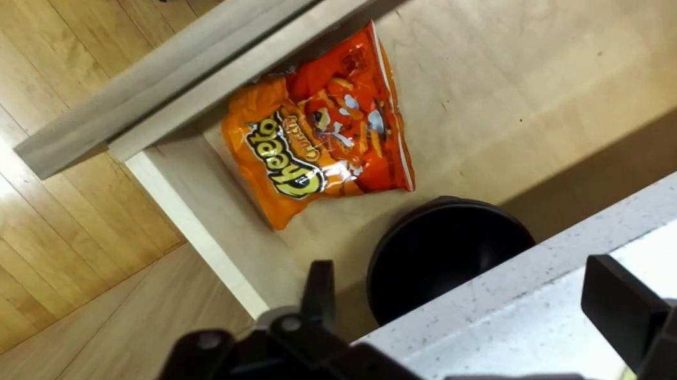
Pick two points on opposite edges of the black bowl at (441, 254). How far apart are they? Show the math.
True span ≈ 10.5 cm
Edges: (366, 284), (503, 212)
Apparent span = √((503 − 366)² + (284 − 212)²) = 155 px
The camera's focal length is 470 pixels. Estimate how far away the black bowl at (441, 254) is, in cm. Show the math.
Depth = focal length × true span ÷ apparent span = 470 × 10.5 ÷ 155 = 31.8 cm
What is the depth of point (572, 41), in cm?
33.2
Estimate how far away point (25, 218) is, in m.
1.090
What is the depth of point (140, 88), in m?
0.225
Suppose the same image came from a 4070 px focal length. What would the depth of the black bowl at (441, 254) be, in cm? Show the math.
Depth = focal length × true span ÷ apparent span = 4070 × 10.5 ÷ 155 = 275.7 cm
